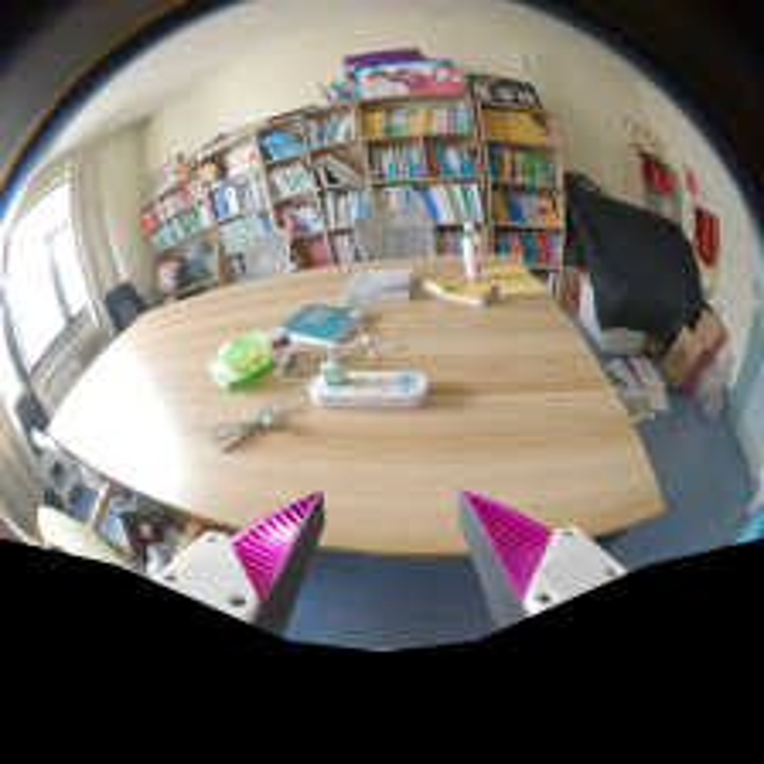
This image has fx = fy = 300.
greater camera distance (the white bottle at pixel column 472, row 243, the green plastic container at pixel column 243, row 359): the white bottle
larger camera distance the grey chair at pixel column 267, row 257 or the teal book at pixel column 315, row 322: the grey chair
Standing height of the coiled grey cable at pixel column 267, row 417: 24 mm
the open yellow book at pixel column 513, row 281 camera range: 909 mm
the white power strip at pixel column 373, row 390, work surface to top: 33 mm
